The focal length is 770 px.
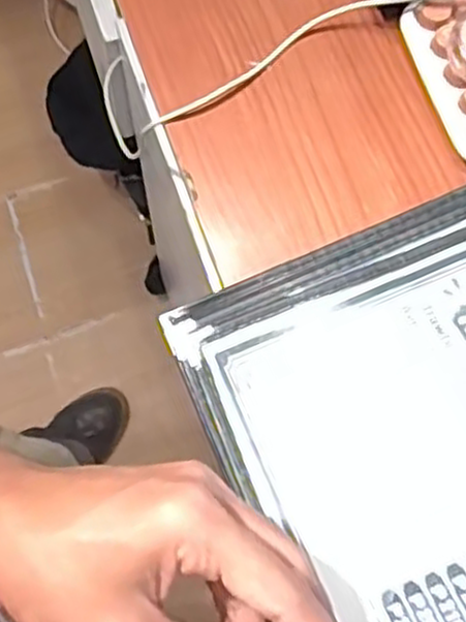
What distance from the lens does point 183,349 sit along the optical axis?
413mm

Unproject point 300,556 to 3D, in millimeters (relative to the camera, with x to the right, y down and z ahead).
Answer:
(24, 91, 311)

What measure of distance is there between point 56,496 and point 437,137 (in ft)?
0.944

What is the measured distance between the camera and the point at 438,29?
1.422 ft

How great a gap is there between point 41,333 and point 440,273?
1.060 metres

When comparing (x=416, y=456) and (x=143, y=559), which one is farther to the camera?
(x=416, y=456)

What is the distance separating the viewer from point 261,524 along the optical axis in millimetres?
305

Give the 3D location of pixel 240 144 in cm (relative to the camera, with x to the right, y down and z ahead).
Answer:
(0.4, -9.8, 44.4)

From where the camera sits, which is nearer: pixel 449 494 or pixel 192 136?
pixel 449 494

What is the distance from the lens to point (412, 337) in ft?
1.330

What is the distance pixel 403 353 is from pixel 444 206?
0.087 metres

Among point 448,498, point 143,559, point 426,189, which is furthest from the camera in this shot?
point 426,189

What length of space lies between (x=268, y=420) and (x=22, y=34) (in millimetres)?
1258

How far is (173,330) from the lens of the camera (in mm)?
418

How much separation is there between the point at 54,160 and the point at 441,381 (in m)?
1.127

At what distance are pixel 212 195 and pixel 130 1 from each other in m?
0.156

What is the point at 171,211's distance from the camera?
1.153 metres

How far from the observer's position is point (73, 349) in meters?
1.379

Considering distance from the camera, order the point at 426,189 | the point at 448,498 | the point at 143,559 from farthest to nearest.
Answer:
the point at 426,189
the point at 448,498
the point at 143,559

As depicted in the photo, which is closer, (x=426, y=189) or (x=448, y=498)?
(x=448, y=498)

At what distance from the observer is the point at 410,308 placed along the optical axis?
0.409 m

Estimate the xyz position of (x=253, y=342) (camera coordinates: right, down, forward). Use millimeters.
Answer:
(10, 15, 413)

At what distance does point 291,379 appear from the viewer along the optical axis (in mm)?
406
